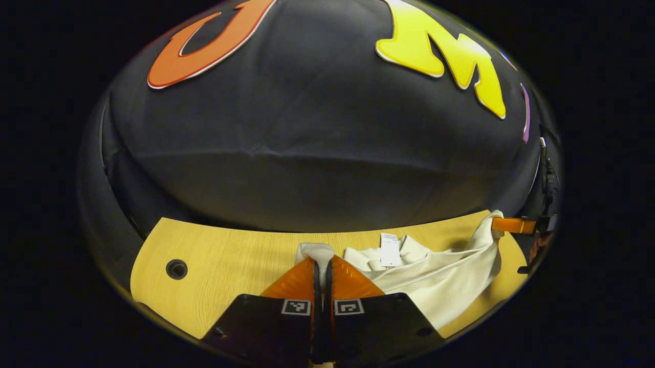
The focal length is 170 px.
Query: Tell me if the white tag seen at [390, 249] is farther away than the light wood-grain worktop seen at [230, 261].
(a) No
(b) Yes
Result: (b)
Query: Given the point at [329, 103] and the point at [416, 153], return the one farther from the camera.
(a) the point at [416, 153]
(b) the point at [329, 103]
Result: (a)
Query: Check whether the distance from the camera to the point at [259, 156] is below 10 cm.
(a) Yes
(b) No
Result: (b)
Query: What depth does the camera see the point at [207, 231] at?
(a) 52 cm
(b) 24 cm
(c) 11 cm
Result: (b)
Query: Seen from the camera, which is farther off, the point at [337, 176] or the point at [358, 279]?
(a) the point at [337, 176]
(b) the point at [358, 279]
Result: (a)
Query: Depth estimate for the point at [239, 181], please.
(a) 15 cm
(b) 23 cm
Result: (b)
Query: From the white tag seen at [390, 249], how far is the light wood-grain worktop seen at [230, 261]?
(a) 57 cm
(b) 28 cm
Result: (b)
